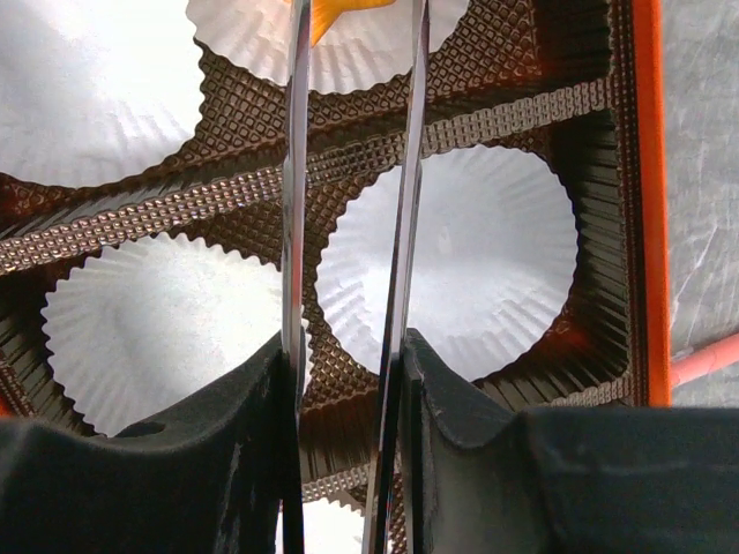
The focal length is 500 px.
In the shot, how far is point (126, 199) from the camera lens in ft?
0.459

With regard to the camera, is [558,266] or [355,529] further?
[355,529]

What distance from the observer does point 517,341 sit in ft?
0.625

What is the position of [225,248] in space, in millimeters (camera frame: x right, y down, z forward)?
(-49, -10, 170)

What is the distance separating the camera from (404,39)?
15.4cm

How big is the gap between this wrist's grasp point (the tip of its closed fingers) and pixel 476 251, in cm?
5.8

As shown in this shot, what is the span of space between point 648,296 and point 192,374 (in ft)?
0.529

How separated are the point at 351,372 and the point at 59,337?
0.328ft

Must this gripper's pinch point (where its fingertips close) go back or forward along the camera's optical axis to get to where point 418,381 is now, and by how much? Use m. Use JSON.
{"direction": "back", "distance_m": 0.053}

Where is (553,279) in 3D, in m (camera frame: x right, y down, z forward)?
(0.068, 0.001, 0.185)

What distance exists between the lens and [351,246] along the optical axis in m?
0.169

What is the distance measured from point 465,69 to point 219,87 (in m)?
0.081

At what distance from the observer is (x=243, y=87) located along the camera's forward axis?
0.530ft

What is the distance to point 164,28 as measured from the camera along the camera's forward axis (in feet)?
0.466

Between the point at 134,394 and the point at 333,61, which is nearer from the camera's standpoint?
the point at 333,61

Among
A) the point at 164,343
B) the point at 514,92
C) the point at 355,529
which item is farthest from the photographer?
the point at 355,529

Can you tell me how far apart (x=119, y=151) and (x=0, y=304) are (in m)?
0.055

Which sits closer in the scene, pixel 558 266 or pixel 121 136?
pixel 121 136

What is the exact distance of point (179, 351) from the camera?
0.180 m

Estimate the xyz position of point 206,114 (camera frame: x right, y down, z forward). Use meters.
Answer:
(-0.053, -0.052, 0.161)

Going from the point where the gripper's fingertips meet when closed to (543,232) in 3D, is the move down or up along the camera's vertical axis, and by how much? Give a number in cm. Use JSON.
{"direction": "up", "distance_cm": 3.4}

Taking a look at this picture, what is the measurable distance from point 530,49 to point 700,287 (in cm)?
14.5

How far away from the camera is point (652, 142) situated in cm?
14.3

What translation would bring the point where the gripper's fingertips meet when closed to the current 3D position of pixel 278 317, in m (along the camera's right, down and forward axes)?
(-0.029, -0.003, 0.037)

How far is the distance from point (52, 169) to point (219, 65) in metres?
0.060

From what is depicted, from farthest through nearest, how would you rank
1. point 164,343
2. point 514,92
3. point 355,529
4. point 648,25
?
point 355,529, point 164,343, point 514,92, point 648,25

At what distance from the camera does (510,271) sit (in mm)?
182
